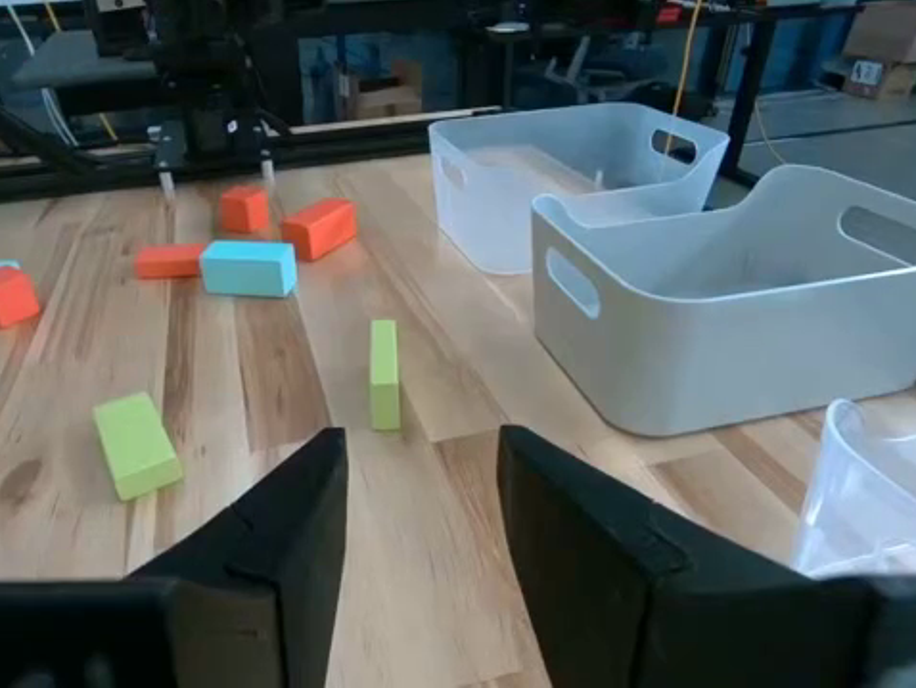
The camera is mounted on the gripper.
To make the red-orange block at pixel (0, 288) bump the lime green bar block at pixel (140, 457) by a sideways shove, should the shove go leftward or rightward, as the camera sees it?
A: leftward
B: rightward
B
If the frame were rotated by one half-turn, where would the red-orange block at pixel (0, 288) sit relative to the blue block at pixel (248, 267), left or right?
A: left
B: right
B
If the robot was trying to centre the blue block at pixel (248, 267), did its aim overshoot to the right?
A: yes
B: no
A
